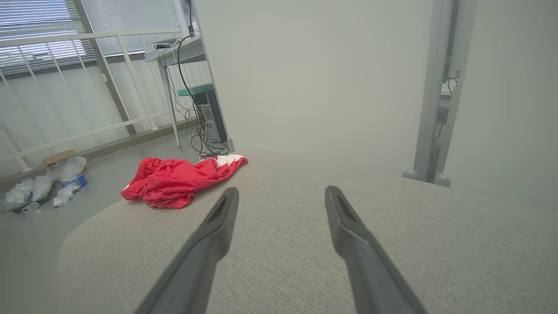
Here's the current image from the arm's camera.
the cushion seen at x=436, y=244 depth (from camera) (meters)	0.211
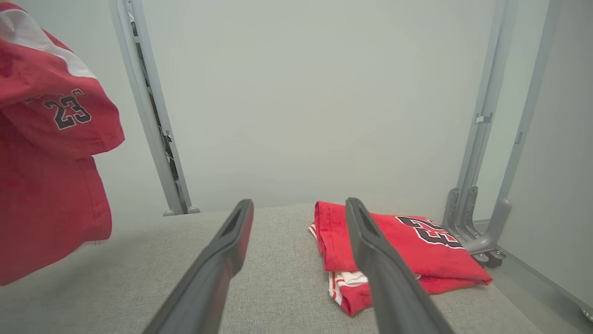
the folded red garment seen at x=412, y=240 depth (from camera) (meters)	0.320
